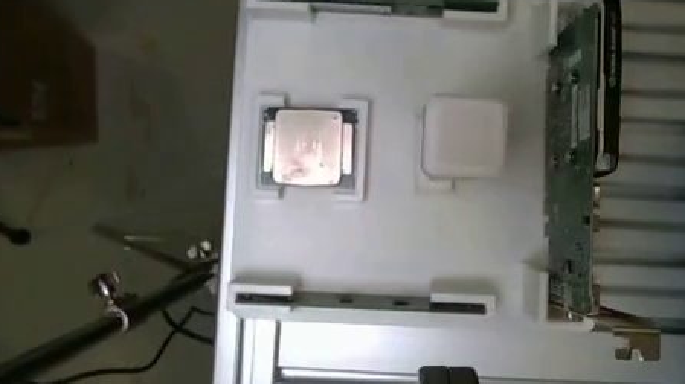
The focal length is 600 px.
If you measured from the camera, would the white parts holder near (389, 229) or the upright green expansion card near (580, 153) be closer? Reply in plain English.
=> Comparing the white parts holder near (389, 229) with the upright green expansion card near (580, 153), the nearer to the camera is the upright green expansion card.
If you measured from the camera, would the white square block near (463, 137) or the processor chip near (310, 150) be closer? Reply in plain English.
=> Comparing the white square block near (463, 137) with the processor chip near (310, 150), the nearer to the camera is the white square block.
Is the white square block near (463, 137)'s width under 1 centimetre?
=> Nope.
